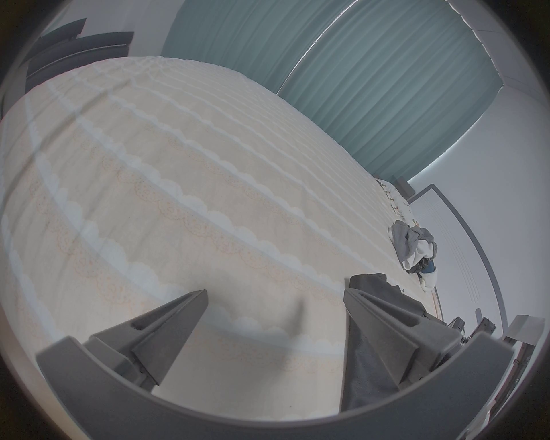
How much distance separates the camera from the spot at (267, 179), in m?
0.214
Judging by depth only, is the spot at (249, 200) nearer to the viewer than the spot at (287, 292)? Return a boolean.
False
I need to know which of the spot at (185, 251) and the spot at (219, 162) is farther from the camera.
spot at (219, 162)
what is distance between the spot at (267, 179) and the spot at (287, 292)
Measure in m.
0.153
How far off is the spot at (199, 311) from whoever took this picture, in m?
0.079
